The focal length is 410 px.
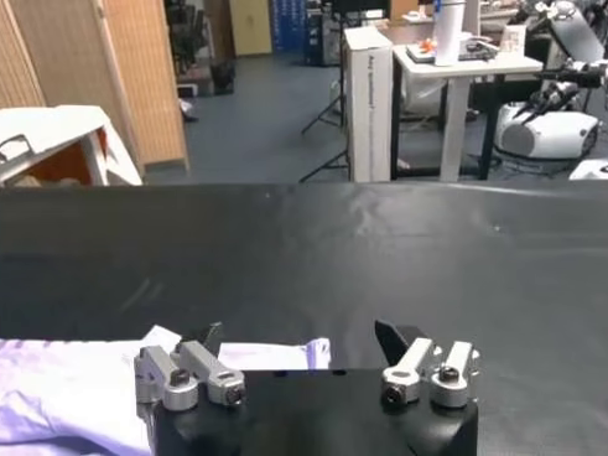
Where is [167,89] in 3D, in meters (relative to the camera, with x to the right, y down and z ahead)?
(-0.877, -0.886, 2.578)

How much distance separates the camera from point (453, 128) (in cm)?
142.9

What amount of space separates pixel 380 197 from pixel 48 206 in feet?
1.602

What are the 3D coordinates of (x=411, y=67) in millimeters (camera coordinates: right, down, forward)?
(329, -492, 1276)

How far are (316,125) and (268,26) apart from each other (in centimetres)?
361.2

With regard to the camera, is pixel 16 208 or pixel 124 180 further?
pixel 124 180

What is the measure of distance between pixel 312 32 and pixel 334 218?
6.248m

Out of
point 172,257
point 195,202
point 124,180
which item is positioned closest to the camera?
point 172,257

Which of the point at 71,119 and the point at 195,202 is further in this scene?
the point at 71,119

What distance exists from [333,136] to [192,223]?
9.561 ft

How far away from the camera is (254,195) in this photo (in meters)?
0.578

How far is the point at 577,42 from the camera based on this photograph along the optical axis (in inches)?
84.78

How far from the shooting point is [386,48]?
1.157m

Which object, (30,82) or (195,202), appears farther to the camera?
(30,82)

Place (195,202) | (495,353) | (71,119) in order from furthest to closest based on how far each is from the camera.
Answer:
(71,119) → (195,202) → (495,353)

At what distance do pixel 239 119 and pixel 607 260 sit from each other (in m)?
3.839

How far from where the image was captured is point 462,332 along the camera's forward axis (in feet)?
1.099

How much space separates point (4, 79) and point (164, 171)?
3.530 feet

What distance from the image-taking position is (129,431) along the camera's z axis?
269 mm

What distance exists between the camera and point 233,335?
1.138 ft

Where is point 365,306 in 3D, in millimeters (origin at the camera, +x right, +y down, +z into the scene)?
(55, 70, 368)

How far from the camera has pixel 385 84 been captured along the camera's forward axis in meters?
1.202

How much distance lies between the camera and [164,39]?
2.477 m
